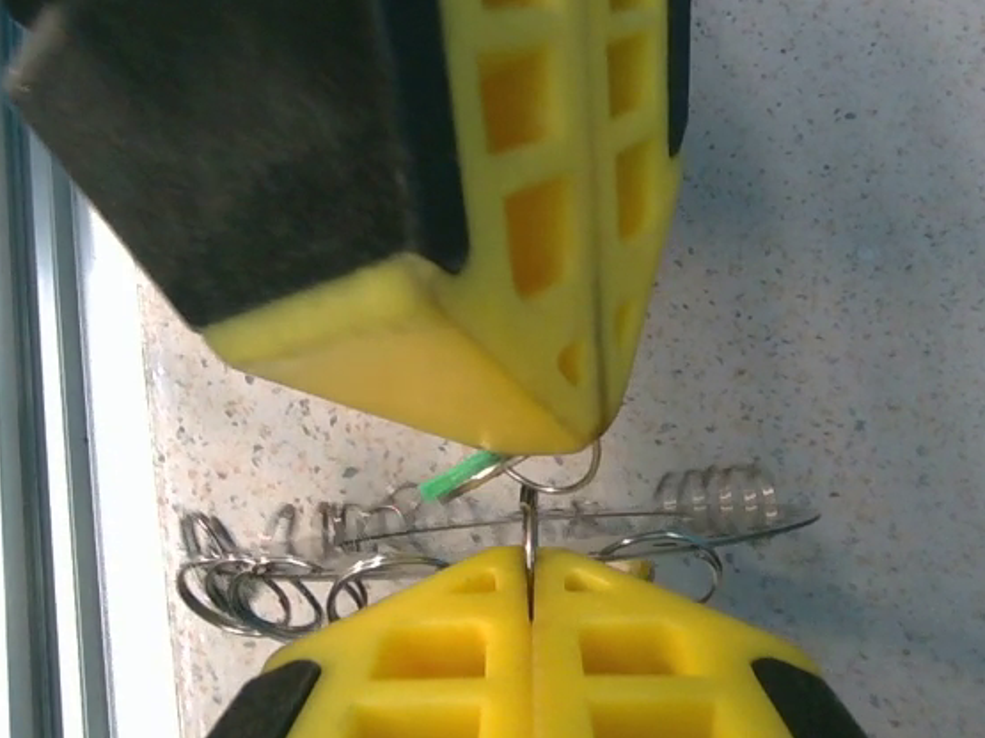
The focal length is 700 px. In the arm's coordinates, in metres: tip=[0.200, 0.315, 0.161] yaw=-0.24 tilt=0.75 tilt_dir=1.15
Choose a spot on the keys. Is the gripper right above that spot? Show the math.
Keys: pixel (254, 586)
Spot straight below the gripper: (459, 547)
Offset right in the picture ≈ -0.066 m
Offset up in the picture ≈ -0.011 m
Picture right, in the arm's axes = (cos(yaw), sin(yaw)) = (cos(-0.24), sin(-0.24)) = (0.971, -0.238)
Picture up, in the arm's axes = (-sin(yaw), cos(yaw)) = (0.238, 0.971)
Move = offset right × picture right + offset up × picture up = -0.066 × (0.971, -0.238) + (-0.011) × (0.238, 0.971) = (-0.067, 0.005) m
New position = tip + move = (0.200, 0.315) + (-0.067, 0.005) = (0.133, 0.320) m
Length of the move = √((-0.067)² + 0.005²) = 0.067 m
Lined up (within 0.02 m)? 0.067 ≥ 0.02, so no
